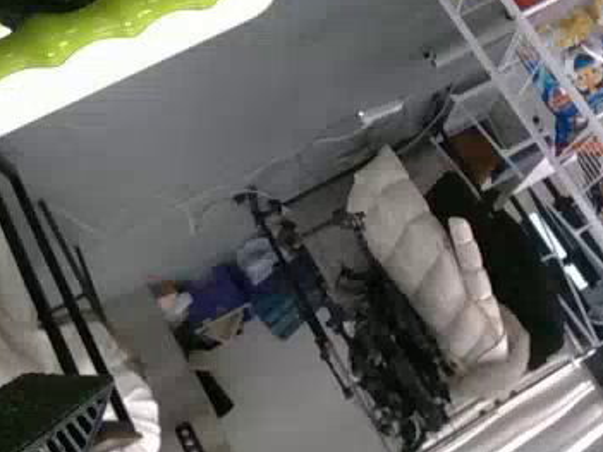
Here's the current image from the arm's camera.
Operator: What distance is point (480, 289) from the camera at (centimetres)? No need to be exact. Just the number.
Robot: 323
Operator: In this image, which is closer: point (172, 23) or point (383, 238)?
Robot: point (172, 23)
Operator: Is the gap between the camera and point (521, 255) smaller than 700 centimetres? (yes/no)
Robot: Yes.
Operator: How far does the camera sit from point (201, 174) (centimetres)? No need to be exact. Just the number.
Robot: 303
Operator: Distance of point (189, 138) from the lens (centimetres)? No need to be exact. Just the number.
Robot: 270
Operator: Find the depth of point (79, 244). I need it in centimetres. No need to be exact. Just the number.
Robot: 306
